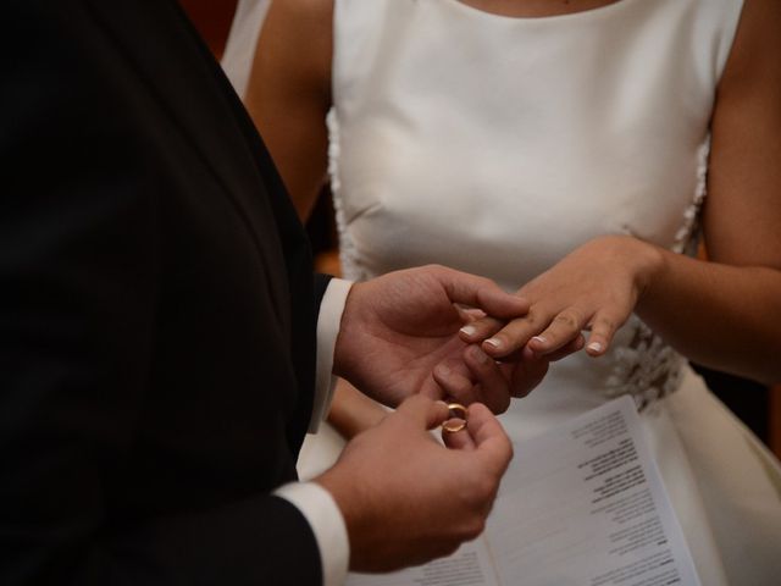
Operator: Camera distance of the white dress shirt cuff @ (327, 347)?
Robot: approximately 93.4 cm
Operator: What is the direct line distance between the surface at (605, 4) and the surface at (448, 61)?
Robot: approximately 12.5 cm
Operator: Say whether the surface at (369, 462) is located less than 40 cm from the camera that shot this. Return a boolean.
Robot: false
